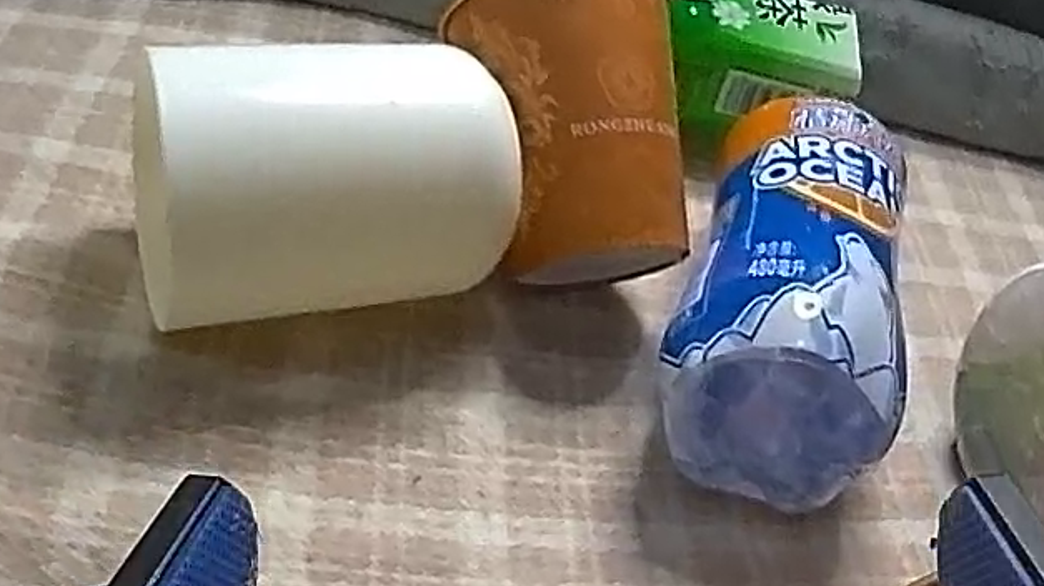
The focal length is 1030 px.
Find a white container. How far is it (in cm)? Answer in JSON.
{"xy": [298, 177], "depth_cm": 23.7}
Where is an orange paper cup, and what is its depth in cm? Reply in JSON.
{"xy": [576, 34], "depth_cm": 28.6}
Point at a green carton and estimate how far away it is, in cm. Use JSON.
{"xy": [743, 40], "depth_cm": 37.0}
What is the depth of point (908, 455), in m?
0.305
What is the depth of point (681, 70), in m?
0.372
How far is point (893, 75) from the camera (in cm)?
44.6
